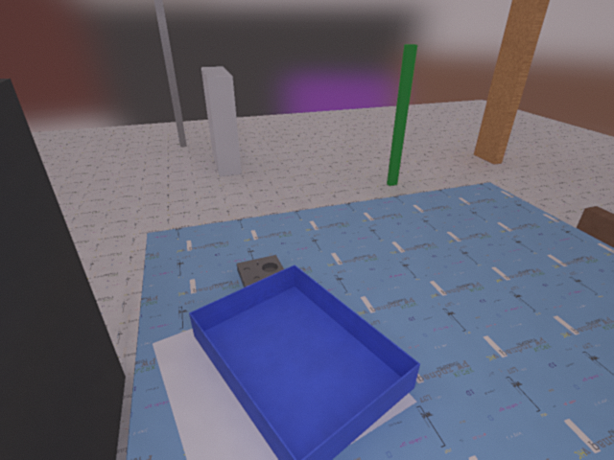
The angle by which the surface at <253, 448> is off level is 0 degrees.
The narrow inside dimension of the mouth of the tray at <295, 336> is 10.4 in.
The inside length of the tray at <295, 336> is 14.3 in.
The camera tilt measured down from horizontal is 31 degrees.
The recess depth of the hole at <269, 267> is 0.7 in.
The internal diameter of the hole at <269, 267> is 1.7 in.
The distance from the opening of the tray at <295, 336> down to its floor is 2.6 in.
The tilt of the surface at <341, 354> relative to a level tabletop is 0 degrees.
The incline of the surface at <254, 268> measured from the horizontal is 1 degree.
